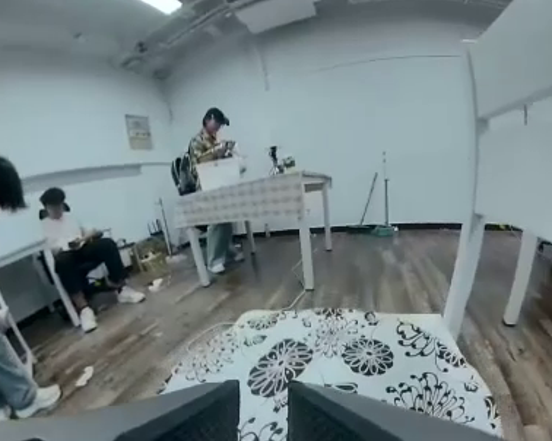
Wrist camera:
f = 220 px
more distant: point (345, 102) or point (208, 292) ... point (345, 102)
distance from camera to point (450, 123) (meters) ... 2.22
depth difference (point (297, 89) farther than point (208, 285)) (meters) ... 1.05
